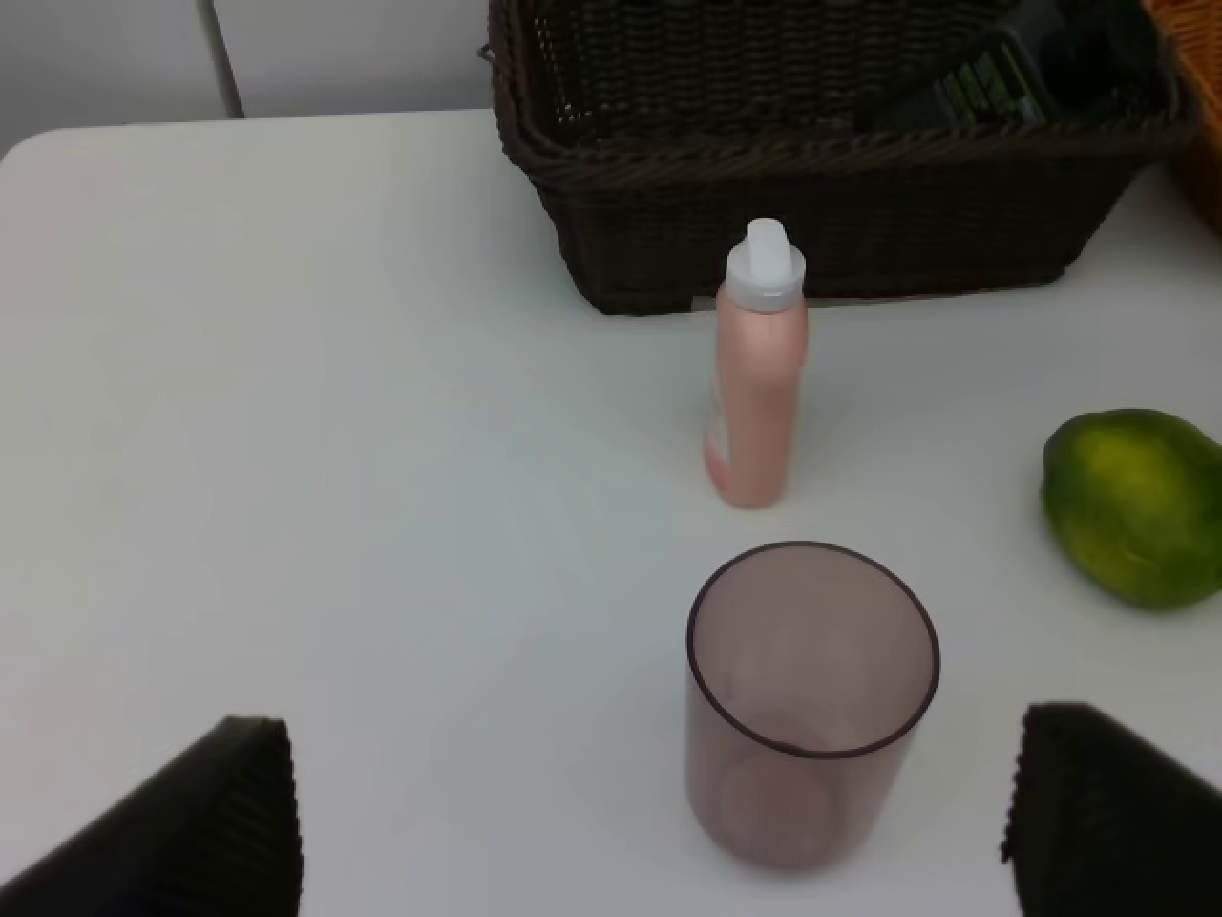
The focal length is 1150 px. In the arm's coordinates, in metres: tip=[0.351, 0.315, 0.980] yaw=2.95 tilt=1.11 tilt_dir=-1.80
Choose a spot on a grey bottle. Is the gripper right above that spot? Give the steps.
Grey bottle: at (1014, 67)
Going straight down, the gripper lands: below the picture
Offset right in the picture ≈ 0.171 m
Offset up in the picture ≈ 0.378 m
Picture right, in the arm's axes = (cos(yaw), sin(yaw)) = (cos(2.95), sin(2.95)) = (-0.982, 0.190)
Picture up, in the arm's axes = (-sin(yaw), cos(yaw)) = (-0.190, -0.982)
Move = offset right * picture right + offset up * picture up = 0.171 * (-0.982, 0.190) + 0.378 * (-0.190, -0.982) = (-0.240, -0.339) m
Target = tip + move = (0.351, 0.315) + (-0.240, -0.339) = (0.111, -0.024) m
Distance to move = sqrt((-0.240)^2 + (-0.339)^2) = 0.415 m
Lined up (within 0.02 m)? 0.415 >= 0.02, so no
